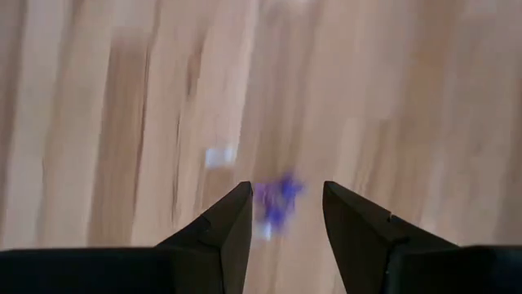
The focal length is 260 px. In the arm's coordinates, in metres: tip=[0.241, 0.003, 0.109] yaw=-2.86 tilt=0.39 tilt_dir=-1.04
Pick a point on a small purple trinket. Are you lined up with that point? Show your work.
Small purple trinket: pixel (277, 200)
Where the gripper would land: (292, 170)
Offset right in the image ≈ -0.013 m
Offset up in the image ≈ -0.026 m
Image right, in the arm's axes = (cos(yaw), sin(yaw)) = (cos(-2.86), sin(-2.86)) = (-0.961, -0.278)
Image up, in the arm's axes = (-sin(yaw), cos(yaw)) = (0.278, -0.961)
Move = offset right × image right + offset up × image up = -0.013 × (-0.961, -0.278) + (-0.026) × (0.278, -0.961) = (0.005, 0.029) m
Target = tip + move = (0.241, 0.003) + (0.005, 0.029) = (0.246, 0.032) m
Distance to move = √(0.005² + 0.029²) = 0.029 m
Lined up (within 0.02 m)? 0.029 ≥ 0.02, so no
